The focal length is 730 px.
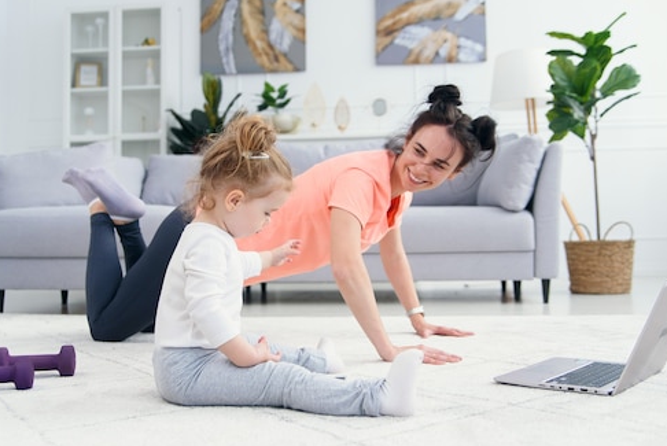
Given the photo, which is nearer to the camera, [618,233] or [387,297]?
[387,297]

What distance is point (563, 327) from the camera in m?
2.45

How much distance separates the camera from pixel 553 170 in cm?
348

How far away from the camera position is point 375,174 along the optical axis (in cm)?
174

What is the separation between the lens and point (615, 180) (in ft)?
17.0

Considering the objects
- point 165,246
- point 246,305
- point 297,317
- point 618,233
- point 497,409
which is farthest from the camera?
point 618,233

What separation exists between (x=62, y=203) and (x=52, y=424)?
2740mm

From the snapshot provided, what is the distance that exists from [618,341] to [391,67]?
140 inches

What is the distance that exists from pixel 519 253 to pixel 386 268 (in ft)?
4.75

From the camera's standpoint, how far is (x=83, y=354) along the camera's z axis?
195 centimetres

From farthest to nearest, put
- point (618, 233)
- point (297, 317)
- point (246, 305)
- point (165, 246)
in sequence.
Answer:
point (618, 233) → point (246, 305) → point (297, 317) → point (165, 246)

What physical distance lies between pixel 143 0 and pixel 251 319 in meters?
3.65

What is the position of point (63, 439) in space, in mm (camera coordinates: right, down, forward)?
(-400, 321, 1072)

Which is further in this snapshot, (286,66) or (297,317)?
(286,66)

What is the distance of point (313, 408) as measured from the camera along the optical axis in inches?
48.8

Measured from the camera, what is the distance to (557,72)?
378 centimetres

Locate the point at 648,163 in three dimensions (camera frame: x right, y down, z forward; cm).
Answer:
(220, -41, 519)

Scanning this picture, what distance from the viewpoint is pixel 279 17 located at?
539cm

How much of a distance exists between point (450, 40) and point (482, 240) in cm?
235

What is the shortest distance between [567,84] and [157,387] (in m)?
3.01

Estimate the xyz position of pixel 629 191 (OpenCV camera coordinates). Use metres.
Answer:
(2.06, -0.22, 5.18)

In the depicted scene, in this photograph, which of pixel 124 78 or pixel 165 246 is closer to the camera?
pixel 165 246

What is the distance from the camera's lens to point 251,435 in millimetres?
1089
